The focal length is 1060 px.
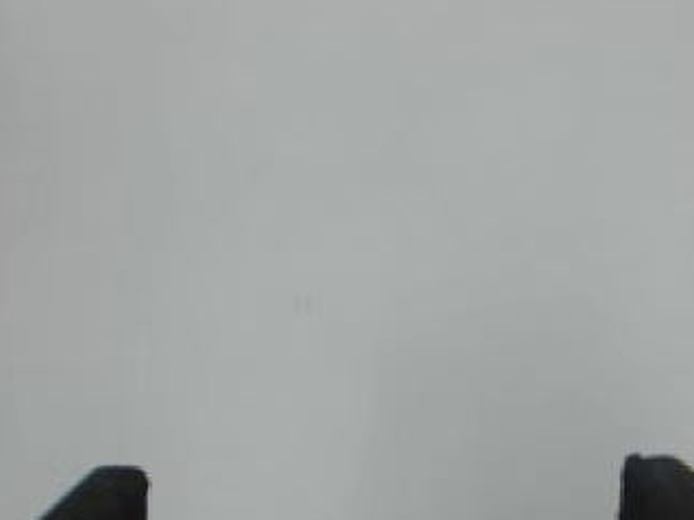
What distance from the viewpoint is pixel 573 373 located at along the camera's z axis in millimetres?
403

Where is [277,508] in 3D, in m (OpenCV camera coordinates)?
(-0.024, 0.087, 0.370)

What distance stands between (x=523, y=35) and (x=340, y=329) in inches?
7.95

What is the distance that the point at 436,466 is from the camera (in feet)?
1.243

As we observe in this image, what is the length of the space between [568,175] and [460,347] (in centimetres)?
10.8

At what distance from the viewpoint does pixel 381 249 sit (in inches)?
17.62

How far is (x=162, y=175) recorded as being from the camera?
1.568 ft

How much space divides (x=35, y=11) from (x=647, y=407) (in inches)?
14.24

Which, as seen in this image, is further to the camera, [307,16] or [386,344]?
[307,16]

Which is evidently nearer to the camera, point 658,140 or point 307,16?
point 658,140

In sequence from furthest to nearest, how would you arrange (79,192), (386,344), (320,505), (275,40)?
(275,40) > (79,192) > (386,344) > (320,505)

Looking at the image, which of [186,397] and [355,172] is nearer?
[186,397]

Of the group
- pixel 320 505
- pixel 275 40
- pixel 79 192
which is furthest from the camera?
pixel 275 40

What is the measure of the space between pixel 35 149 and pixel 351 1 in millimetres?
177

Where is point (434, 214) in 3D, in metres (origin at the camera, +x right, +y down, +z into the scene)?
(0.038, -0.020, 0.460)

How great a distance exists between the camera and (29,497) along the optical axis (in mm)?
376

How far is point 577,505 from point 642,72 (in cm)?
23.8

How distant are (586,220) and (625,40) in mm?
126

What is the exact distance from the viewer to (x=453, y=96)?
0.508 m

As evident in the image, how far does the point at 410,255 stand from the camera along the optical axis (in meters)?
0.445

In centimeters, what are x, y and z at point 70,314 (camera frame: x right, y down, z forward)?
(-10.9, 2.2, 42.8)

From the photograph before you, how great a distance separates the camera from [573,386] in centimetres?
39.9

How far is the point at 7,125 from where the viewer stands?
0.501m
